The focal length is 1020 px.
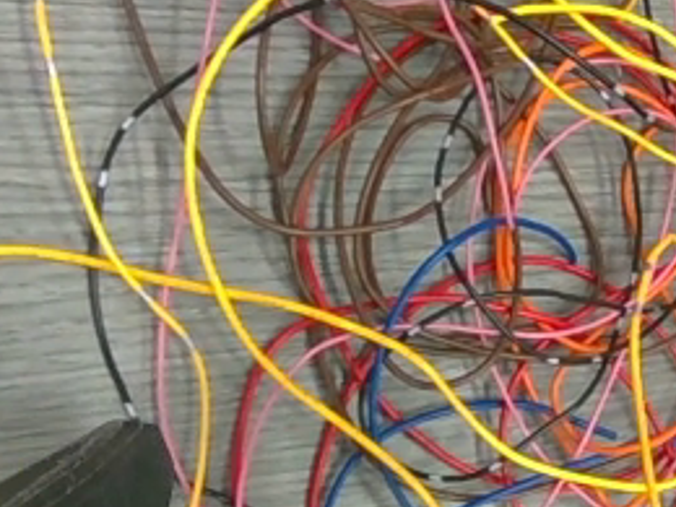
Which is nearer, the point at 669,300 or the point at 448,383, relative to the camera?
the point at 448,383

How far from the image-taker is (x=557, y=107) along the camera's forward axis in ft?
0.84

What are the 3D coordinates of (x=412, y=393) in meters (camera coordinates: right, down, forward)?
(0.017, 0.032, 0.234)

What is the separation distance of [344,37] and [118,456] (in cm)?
13.2

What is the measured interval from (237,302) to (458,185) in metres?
0.06

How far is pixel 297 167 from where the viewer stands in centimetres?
23.2

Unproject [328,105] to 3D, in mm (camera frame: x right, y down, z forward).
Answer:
(-1, -33, 236)

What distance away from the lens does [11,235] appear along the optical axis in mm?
211

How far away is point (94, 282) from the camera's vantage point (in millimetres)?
214

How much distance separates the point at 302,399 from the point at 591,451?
0.08 meters

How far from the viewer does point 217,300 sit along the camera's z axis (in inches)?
8.72

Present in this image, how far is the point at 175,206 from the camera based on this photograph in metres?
0.22

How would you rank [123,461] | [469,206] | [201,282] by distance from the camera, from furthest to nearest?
[469,206] > [201,282] > [123,461]

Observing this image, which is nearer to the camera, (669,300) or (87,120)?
(87,120)

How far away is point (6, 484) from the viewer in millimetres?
119

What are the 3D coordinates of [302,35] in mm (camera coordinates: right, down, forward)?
(-7, -48, 236)

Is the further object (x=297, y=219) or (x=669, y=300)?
(x=669, y=300)

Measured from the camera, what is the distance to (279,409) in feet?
0.73

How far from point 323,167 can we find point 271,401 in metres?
0.05

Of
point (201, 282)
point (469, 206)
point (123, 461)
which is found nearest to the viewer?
point (123, 461)

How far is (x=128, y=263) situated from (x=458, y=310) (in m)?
0.07

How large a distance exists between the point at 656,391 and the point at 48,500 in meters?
0.18

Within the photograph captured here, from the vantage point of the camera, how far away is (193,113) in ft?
0.66
